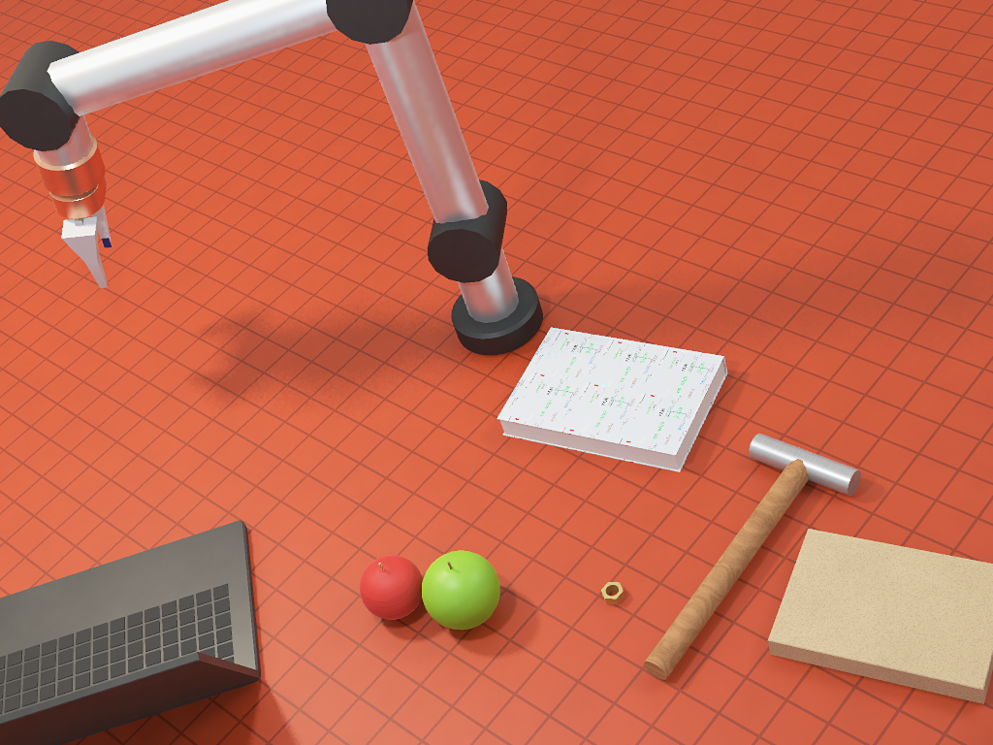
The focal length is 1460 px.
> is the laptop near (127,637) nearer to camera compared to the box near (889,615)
no
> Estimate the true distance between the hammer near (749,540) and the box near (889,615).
0.15 meters
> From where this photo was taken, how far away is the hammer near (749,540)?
1.39 meters
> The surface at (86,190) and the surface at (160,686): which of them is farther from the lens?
the surface at (86,190)
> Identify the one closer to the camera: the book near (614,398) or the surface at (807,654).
the surface at (807,654)
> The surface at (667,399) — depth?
1.54 meters
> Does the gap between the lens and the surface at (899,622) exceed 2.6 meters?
no
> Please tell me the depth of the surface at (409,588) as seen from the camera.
1.42 meters
